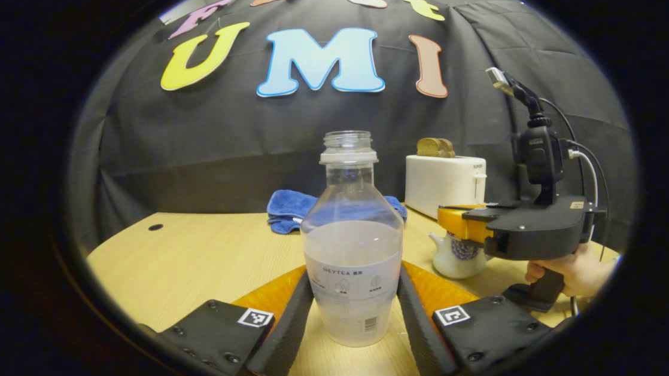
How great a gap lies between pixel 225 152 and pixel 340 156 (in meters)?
0.513

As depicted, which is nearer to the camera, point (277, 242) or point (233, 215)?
point (277, 242)

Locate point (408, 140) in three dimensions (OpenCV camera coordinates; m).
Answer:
(0.222, -0.161, 0.525)

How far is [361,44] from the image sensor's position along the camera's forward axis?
1.423ft

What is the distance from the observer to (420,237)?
0.349 meters

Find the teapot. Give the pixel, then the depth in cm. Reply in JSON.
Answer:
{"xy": [458, 257], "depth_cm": 19.5}

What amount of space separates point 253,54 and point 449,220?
0.695 meters

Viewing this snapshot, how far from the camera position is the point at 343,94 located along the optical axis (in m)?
0.475

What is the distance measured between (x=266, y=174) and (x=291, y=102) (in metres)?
0.239

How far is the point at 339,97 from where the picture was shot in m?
0.477

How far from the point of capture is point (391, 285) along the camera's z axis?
102mm

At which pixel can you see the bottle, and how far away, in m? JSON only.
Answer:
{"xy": [352, 251], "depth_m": 0.092}

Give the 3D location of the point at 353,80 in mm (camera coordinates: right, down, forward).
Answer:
(50, -351, 465)

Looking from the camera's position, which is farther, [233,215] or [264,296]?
[233,215]

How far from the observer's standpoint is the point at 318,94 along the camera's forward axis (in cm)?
47.0

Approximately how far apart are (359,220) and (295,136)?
17.79 inches

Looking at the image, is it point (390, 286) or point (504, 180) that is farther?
point (504, 180)

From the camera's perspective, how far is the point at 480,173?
34.7 centimetres

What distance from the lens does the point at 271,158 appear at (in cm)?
50.4
